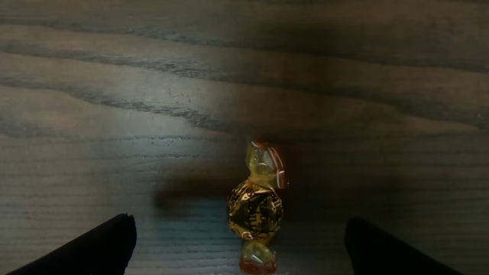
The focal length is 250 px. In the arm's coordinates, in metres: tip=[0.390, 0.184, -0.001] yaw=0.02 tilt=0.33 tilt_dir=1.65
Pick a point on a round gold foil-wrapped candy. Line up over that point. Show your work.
Round gold foil-wrapped candy: at (256, 212)
Spot straight below the gripper: (243, 216)
Error right in the picture: about 0.005 m
Error up in the picture: about 0.003 m
Picture right, in the arm's axes = (cos(yaw), sin(yaw)) = (cos(0.02), sin(0.02)) = (1.000, 0.020)
Picture up, in the arm's axes = (-sin(yaw), cos(yaw)) = (-0.020, 1.000)
Move = error right * picture right + error up * picture up = 0.005 * (1.000, 0.020) + 0.003 * (-0.020, 1.000) = (0.005, 0.003) m
Target = tip + move = (0.390, 0.184) + (0.005, 0.003) = (0.395, 0.187) m
Length of the move = sqrt(0.005^2 + 0.003^2) = 0.006 m
Lined up before moving (within 0.02 m)? 0.006 < 0.02, so yes
